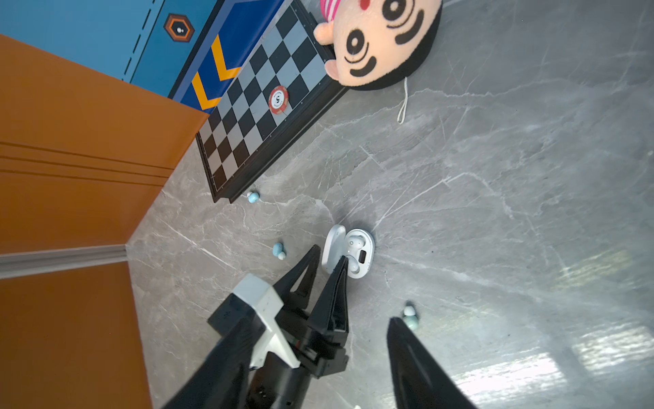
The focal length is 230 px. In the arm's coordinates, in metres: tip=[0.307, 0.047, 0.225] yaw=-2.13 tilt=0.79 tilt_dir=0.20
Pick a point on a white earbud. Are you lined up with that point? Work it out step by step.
White earbud: at (357, 242)
Going straight down, the gripper lands at: (420, 255)
Offset right in the picture ~ -0.069 m
Offset up in the picture ~ 0.012 m
Picture right, in the arm's axes = (cos(yaw), sin(yaw)) = (cos(-2.13), sin(-2.13)) = (-0.531, -0.848)
Picture up, in the arm's axes = (-sin(yaw), cos(yaw)) = (0.848, -0.531)
Move = offset right * picture right + offset up * picture up = -0.069 * (-0.531, -0.848) + 0.012 * (0.848, -0.531) = (0.047, 0.052) m
Target = tip + move = (0.307, 0.047) + (0.047, 0.052) = (0.354, 0.099) m
Distance to move = sqrt(0.047**2 + 0.052**2) = 0.070 m
Lined up (within 0.02 m)? 0.070 >= 0.02, so no
